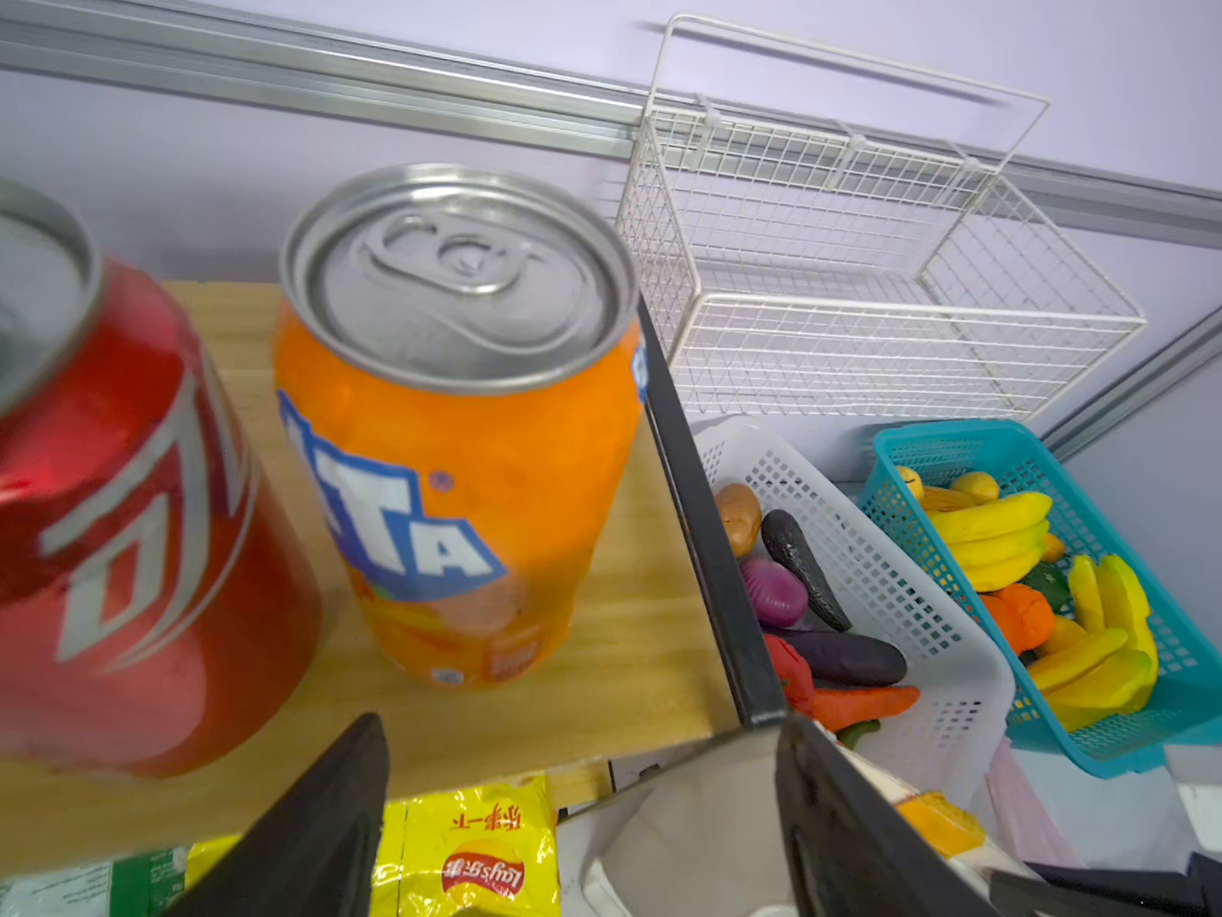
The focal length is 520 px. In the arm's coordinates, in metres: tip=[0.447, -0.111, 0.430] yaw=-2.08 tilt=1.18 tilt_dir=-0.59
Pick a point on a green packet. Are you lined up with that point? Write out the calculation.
Green packet: at (135, 886)
Going straight down, the gripper lands at: (505, 861)
Error right in the picture ≈ -0.154 m
Error up in the picture ≈ -0.009 m
Picture right, in the arm's axes = (cos(yaw), sin(yaw)) = (cos(-2.08), sin(-2.08)) = (-0.487, -0.873)
Picture up, in the arm's axes = (-sin(yaw), cos(yaw)) = (0.873, -0.487)
Move = error right × picture right + error up × picture up = -0.154 × (-0.487, -0.873) + (-0.009) × (0.873, -0.487) = (0.067, 0.139) m
Goal = tip + move = (0.447, -0.111) + (0.067, 0.139) = (0.514, 0.028) m
Distance to move = √(0.067² + 0.139²) = 0.154 m
Lined up (within 0.02 m)? 0.154 ≥ 0.02, so no
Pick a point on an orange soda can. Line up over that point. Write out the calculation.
Orange soda can: at (460, 361)
Going straight down, the gripper lands at: (505, 861)
Error right in the picture ≈ -0.027 m
Error up in the picture ≈ 0.033 m
Picture right, in the arm's axes = (cos(yaw), sin(yaw)) = (cos(-2.08), sin(-2.08)) = (-0.487, -0.873)
Picture up, in the arm's axes = (-sin(yaw), cos(yaw)) = (0.873, -0.487)
Move = error right × picture right + error up × picture up = -0.027 × (-0.487, -0.873) + 0.033 × (0.873, -0.487) = (0.042, 0.007) m
Goal = tip + move = (0.447, -0.111) + (0.042, 0.007) = (0.489, -0.104) m
Distance to move = √(0.042² + 0.007²) = 0.043 m
Lined up before moving (within 0.02 m)? 0.043 ≥ 0.02, so no
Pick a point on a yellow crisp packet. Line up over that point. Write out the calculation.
Yellow crisp packet: at (476, 861)
Going straight down, the gripper lands at: (505, 861)
Error right in the picture ≈ -0.014 m
Error up in the picture ≈ 0.000 m
Picture right, in the arm's axes = (cos(yaw), sin(yaw)) = (cos(-2.08), sin(-2.08)) = (-0.487, -0.873)
Picture up, in the arm's axes = (-sin(yaw), cos(yaw)) = (0.873, -0.487)
Move = error right × picture right + error up × picture up = -0.014 × (-0.487, -0.873) + 0.000 × (0.873, -0.487) = (0.007, 0.012) m
Goal = tip + move = (0.447, -0.111) + (0.007, 0.012) = (0.454, -0.099) m
Distance to move = √(0.007² + 0.012²) = 0.014 m
Lined up before moving (within 0.02 m)? 0.014 < 0.02, so yes
